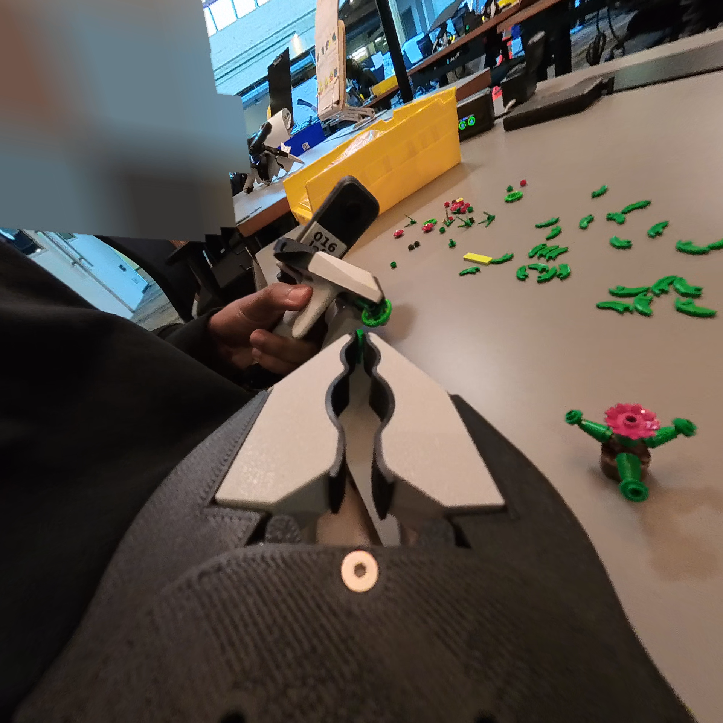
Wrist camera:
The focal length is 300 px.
[INFO] depth to the small plant build located at (626,442) (cm): 11.8
[INFO] camera range to the yellow tile located at (477,257) (cm): 29.5
[INFO] the surface at (392,36) to the surface at (692,490) depth separation (cm): 119.5
[INFO] larger camera distance the yellow bin located at (383,164) or the surface at (70,417): yellow bin located at (383,164)
[INFO] distance from the yellow bin located at (383,164) to the small plant build located at (626,442) (cm): 50.7
[INFO] the surface at (479,661) or the surface at (195,347) farther away: surface at (195,347)
[INFO] 3D distance between the yellow tile located at (477,257) and the surface at (692,490) (cm): 23.3
